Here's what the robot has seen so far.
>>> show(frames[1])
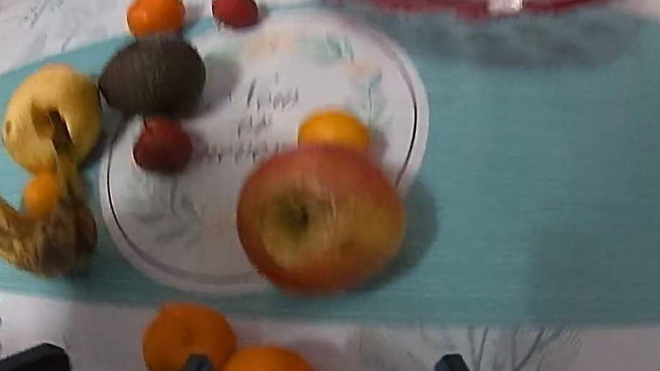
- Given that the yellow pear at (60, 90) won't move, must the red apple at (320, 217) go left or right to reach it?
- left
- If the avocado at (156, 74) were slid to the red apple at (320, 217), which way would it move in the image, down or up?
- down
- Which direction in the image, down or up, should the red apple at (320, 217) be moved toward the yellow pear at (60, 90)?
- up
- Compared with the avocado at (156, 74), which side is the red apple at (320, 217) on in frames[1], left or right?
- right
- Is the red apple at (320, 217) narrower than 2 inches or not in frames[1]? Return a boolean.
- false
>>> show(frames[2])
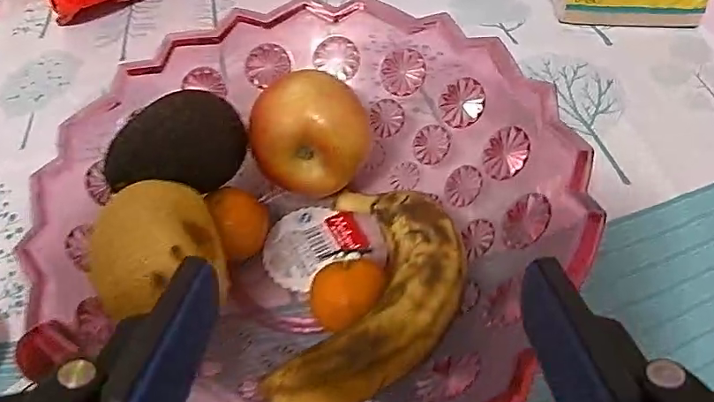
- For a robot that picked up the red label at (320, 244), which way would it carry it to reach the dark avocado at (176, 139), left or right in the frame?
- left
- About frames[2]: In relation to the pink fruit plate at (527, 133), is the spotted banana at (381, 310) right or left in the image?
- left
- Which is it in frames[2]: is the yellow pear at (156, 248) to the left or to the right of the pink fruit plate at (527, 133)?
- left
